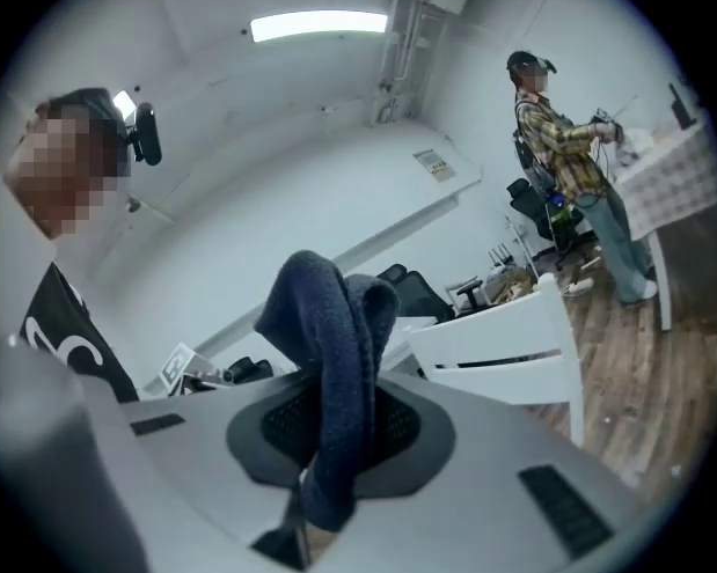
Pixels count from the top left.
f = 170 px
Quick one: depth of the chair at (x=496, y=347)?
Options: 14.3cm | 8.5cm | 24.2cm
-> 24.2cm
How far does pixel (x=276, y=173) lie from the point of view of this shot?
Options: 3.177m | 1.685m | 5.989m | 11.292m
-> 1.685m
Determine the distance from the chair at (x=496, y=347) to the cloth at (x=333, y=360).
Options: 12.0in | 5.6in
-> 12.0in
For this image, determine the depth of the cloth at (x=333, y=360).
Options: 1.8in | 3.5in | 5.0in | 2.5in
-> 2.5in
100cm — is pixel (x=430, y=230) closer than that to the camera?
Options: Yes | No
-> No
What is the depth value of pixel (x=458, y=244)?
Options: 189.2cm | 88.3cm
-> 189.2cm
